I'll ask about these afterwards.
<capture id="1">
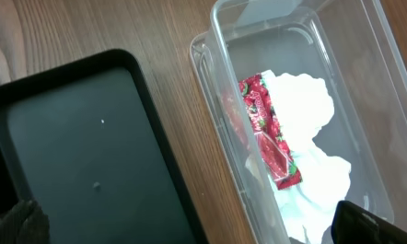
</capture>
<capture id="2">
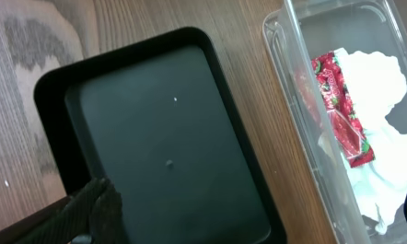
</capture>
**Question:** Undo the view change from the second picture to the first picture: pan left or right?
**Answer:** left

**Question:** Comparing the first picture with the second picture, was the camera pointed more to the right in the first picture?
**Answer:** yes

